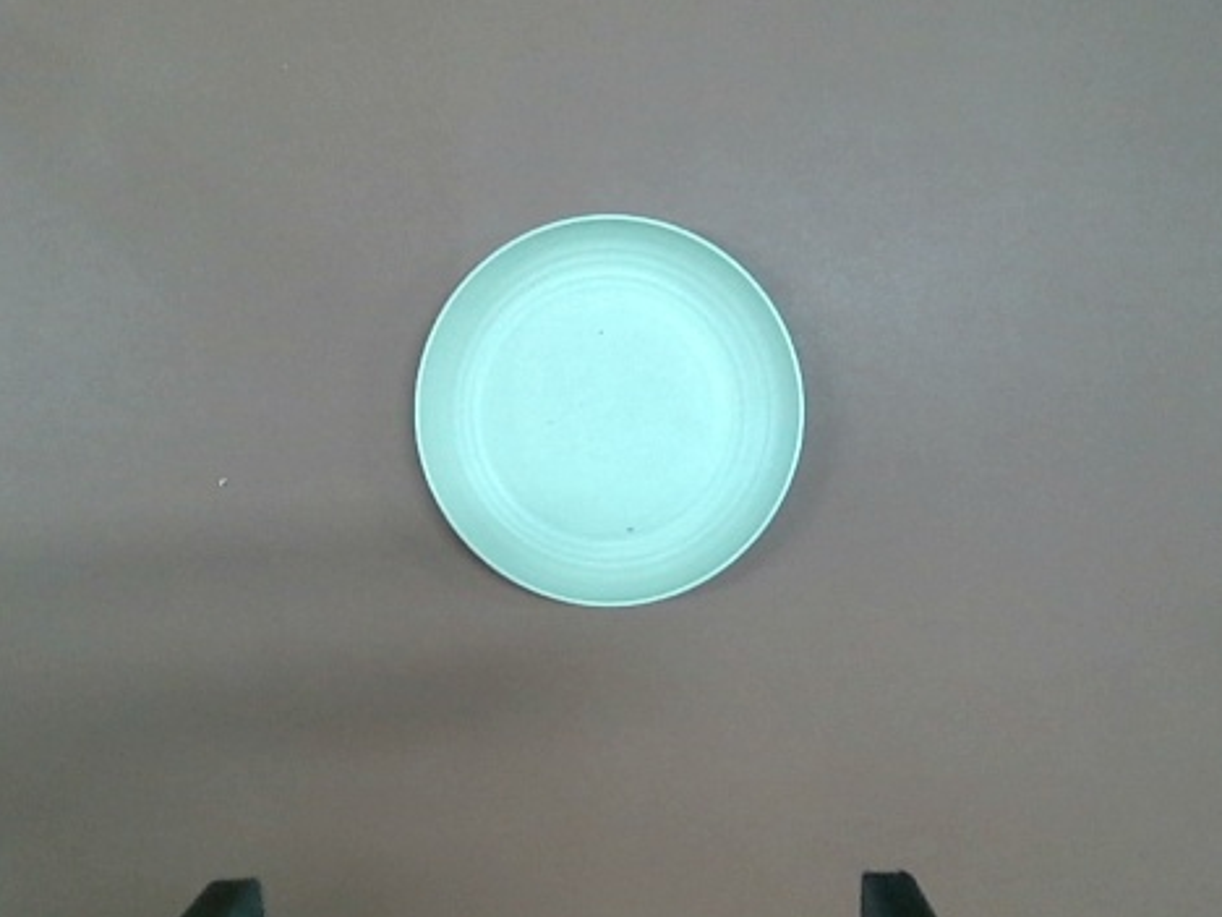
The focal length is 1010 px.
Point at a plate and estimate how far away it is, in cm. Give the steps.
Position in the image: (609, 390)
Edges: (609, 215), (609, 604)
Apparent span = 604 - 215 = 389 px
True span ≈ 22.6 cm
Distance from the camera = focal length · true span / apparent span = 1010 · 22.6 / 389 = 58.7 cm
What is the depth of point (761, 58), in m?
0.575
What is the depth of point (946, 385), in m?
0.601
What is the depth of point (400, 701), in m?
0.629
